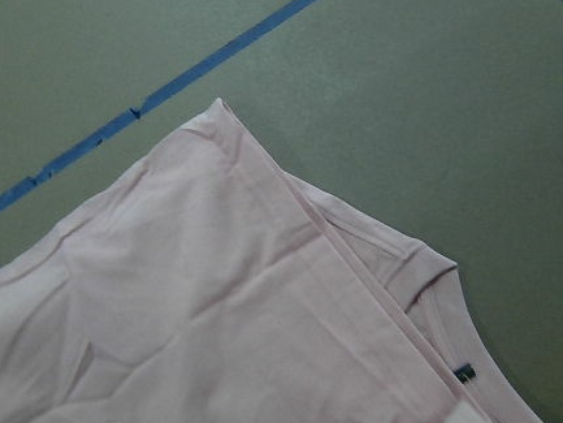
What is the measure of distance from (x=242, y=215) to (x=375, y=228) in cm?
8.0

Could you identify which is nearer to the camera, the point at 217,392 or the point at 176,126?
the point at 217,392

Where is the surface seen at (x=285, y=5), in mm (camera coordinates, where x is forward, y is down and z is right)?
(413, -137, 3)

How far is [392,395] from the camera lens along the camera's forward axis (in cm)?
31.3

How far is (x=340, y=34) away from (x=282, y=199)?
0.120 meters

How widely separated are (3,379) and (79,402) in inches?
1.95

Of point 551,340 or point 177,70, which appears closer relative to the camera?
point 551,340

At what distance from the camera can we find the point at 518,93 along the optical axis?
0.363 meters

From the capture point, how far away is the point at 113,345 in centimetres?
34.9

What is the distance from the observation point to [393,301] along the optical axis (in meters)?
0.332

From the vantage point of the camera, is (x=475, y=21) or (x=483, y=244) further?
(x=475, y=21)

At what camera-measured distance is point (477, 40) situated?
0.380 metres

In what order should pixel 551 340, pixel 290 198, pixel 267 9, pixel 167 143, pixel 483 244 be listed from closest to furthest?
pixel 551 340
pixel 483 244
pixel 290 198
pixel 167 143
pixel 267 9

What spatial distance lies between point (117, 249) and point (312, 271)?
0.394 feet

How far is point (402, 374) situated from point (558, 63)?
212mm

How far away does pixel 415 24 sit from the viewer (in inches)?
15.41

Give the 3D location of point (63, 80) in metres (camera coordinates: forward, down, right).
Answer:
(0.422, -0.088, -0.147)

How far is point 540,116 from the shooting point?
13.99 inches

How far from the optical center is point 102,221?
14.87 inches

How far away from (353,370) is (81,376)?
0.156 m

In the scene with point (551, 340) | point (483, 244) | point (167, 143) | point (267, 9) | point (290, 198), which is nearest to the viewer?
point (551, 340)

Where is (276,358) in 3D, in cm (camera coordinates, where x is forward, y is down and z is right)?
(33.0, 8.2, -0.3)

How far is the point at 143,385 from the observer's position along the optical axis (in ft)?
1.110
